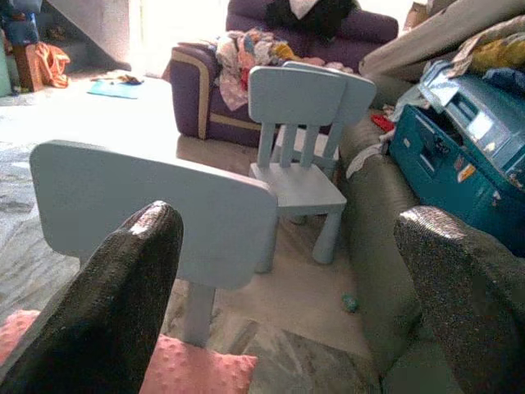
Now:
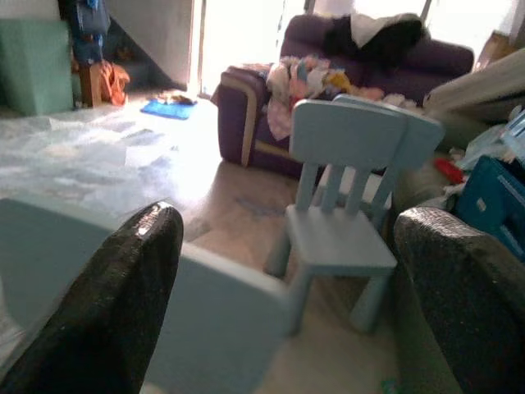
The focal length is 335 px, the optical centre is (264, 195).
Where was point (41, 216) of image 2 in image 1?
[80, 153]
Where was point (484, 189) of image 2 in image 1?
[408, 130]
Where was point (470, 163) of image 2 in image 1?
[399, 115]
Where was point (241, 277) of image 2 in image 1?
[243, 179]
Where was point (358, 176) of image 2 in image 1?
[309, 133]
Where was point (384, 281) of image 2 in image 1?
[338, 216]
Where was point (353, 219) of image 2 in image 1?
[308, 170]
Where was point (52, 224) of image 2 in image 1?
[90, 158]
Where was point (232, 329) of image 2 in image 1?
[239, 218]
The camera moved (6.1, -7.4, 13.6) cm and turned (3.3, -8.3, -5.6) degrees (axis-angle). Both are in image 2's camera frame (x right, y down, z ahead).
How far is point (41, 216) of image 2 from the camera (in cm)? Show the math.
In image 1: (80, 153)
Lens distortion: small
With the camera's turn undone = (80, 153) rotated by (-3.3, 8.3, 5.6) degrees = (143, 160)
Disparity in x = 143 - 41 = 102 px
Pixels from centre = 143 - 264 = -121 px
Depth = (focal length * move right - pixels from centre * move ahead) / disparity = (335 * 6.1 - (-121) * 13.6) / 102 = (2043.5 - (-1645.6)) / 102 = 3689.1 / 102 = 36.2 cm
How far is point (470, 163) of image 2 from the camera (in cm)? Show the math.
In image 1: (399, 115)
Lens distortion: small
With the camera's turn undone = (399, 115) rotated by (-3.3, 8.3, 5.6) degrees = (464, 147)
Disparity in y = 147 - 163 = -16 px
Pixels from centre = 147 - 195 = -48 px
Depth = (focal length * move down - pixels from centre * move ahead) / disparity = (335 * (-7.4) - (-48) * 13.6) / (-16) = (-2479 - (-652.8)) / (-16) = -1826.2 / (-16) = 114.1 cm
